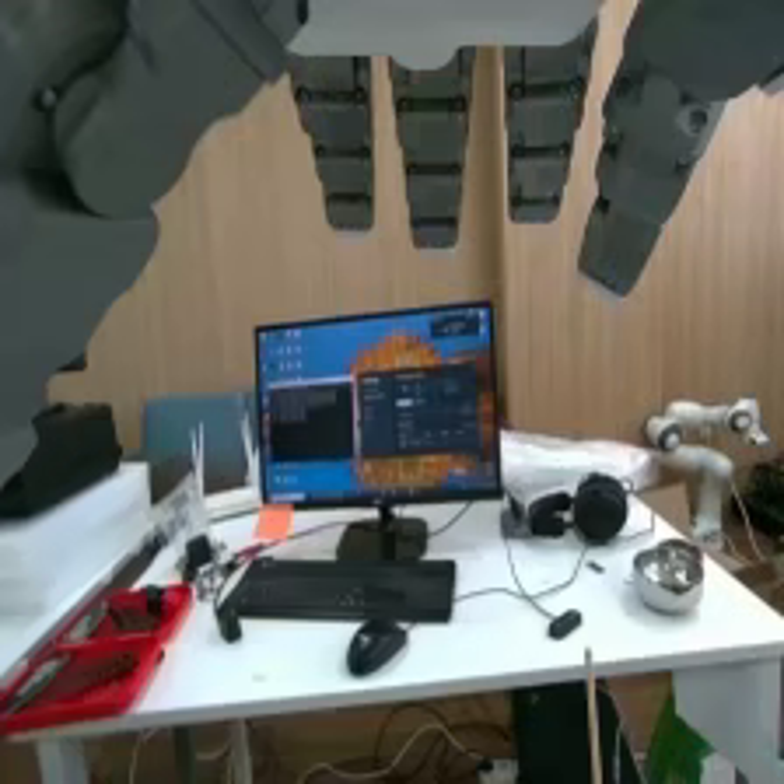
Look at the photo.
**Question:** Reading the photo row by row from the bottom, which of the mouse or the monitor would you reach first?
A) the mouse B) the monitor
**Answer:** A) the mouse

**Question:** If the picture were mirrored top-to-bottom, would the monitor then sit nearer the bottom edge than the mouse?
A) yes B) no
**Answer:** A) yes

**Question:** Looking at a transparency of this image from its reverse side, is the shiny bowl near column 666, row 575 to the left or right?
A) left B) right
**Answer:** A) left

